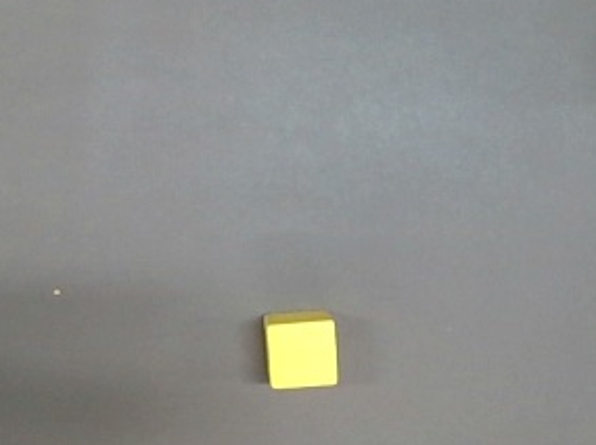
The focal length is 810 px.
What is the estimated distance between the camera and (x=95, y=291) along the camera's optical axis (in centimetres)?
62.6

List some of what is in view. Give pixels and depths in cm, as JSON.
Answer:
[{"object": "block", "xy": [302, 352], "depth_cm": 59.3}]

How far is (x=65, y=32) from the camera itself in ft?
2.011

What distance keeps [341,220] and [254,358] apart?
0.129 metres

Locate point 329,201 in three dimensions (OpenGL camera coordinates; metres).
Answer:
(0.023, 0.015, -0.638)

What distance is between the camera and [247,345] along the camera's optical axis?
2.098 feet

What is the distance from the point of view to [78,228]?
2.042 feet

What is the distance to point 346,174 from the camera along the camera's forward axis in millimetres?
638

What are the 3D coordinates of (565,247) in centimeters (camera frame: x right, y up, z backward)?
(20.8, -2.1, -65.5)

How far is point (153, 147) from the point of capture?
2.047 feet

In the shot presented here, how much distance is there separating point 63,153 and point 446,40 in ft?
1.003

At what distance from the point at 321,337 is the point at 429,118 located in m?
0.190

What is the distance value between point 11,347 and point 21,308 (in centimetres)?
3.4

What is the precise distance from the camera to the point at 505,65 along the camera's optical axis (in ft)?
2.109

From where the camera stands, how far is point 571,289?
658 mm
